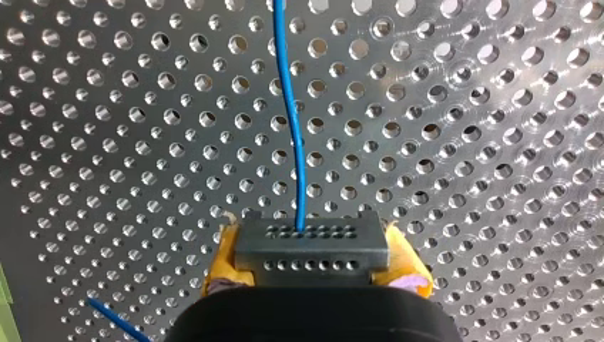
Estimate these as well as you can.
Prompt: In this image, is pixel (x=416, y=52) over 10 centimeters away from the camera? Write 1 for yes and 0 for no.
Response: 1

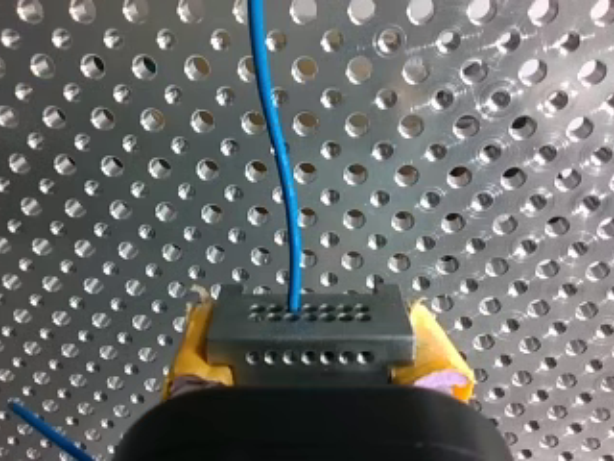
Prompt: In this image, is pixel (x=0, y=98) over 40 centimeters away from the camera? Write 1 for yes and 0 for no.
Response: 0

